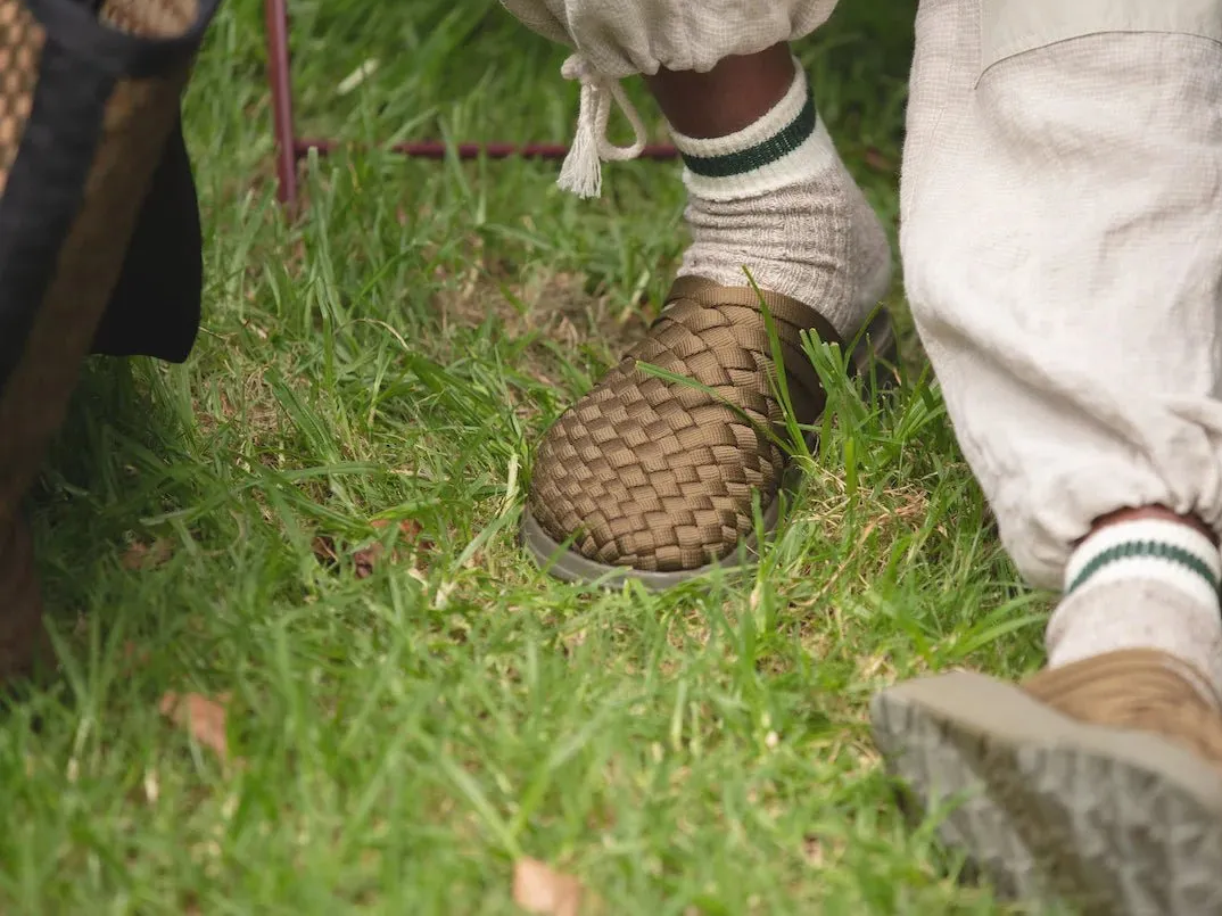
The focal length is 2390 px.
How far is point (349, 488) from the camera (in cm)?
138.1
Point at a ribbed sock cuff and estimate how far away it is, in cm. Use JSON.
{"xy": [760, 149], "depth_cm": 135.2}
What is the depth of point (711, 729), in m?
1.191
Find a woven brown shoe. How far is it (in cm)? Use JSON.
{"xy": [680, 439], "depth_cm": 132.1}
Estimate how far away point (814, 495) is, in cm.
137.1
